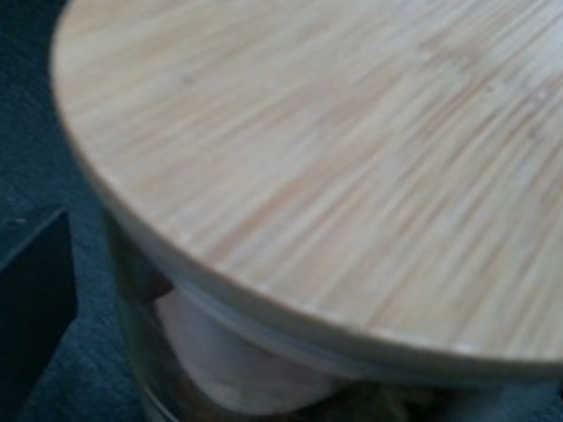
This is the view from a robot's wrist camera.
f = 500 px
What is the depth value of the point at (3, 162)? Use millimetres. ~148 millimetres
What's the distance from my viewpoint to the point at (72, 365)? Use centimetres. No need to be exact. ~10 centimetres
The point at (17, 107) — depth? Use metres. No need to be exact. ~0.16 metres
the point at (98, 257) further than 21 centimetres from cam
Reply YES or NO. NO
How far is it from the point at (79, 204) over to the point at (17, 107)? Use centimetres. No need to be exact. ~5 centimetres
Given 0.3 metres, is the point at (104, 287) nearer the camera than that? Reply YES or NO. YES
